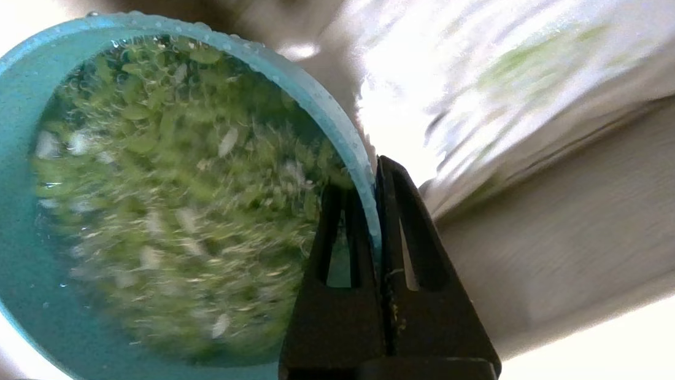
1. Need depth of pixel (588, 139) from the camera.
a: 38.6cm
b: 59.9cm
a
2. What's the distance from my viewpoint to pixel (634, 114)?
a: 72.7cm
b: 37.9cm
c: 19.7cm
b
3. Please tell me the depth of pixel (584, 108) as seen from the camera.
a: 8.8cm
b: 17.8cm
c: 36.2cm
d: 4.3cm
c
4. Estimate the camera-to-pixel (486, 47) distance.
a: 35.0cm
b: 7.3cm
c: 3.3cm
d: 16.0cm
a
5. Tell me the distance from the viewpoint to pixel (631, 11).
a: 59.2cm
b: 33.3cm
b
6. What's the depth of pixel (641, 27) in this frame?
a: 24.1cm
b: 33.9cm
b
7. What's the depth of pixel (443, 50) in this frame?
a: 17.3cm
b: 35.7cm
b
